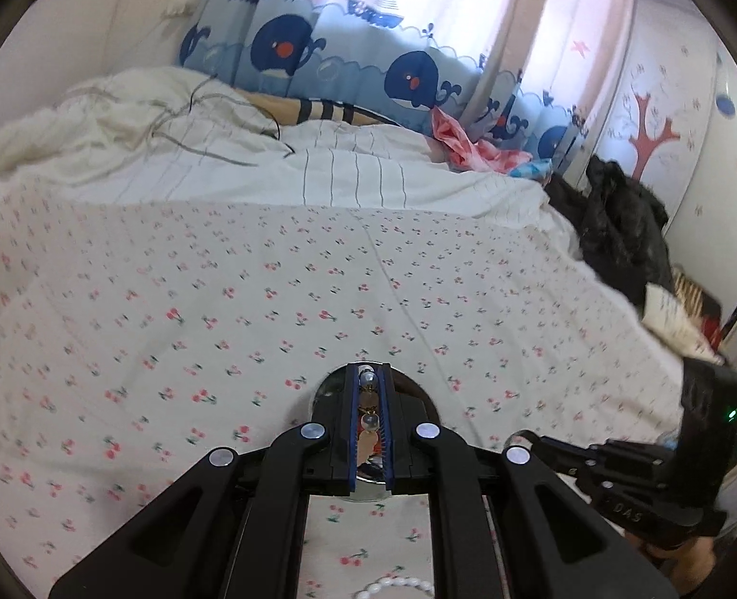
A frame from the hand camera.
Question: please estimate depth for point <294, 108>
Report lengths in cm. Digits only.
Answer: 74.4

Question: Need to know if point <440, 495> is further from the camera than point <251, 355>. Reply YES or NO.
Answer: NO

Question: Range to point <224, 136>? Report lengths in cm. Digits only.
Answer: 56.2

Question: For this image, is point <517, 226> less than 200 centimetres away from the camera? Reply YES or NO.
Answer: YES

Question: What's the camera depth reading for point <249, 396>? Report lengths in cm. Digits only.
Answer: 20.8

